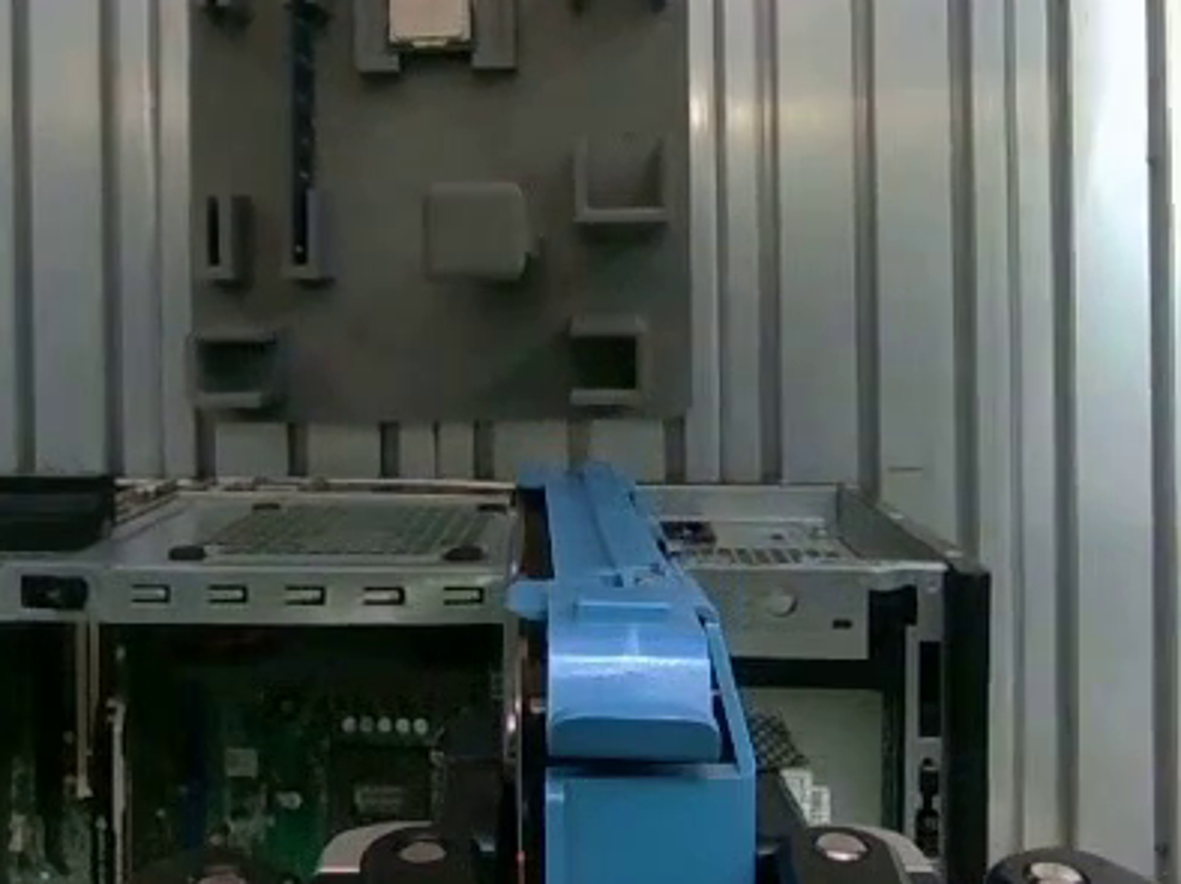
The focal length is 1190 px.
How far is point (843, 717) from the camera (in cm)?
33.5
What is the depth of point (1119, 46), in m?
0.49
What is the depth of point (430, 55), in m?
0.49
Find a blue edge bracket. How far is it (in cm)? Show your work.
Position in the image: (648, 750)
Opposite edges: (551, 751), (748, 733)
Span in pixels = sqrt((748 - 551)^2 + (751 - 733)^2) = 198 px
Physical span: about 2.2 cm
Depth = focal length * physical span / span in pixels = 1190 * 2.2 / 198 = 13.2 cm
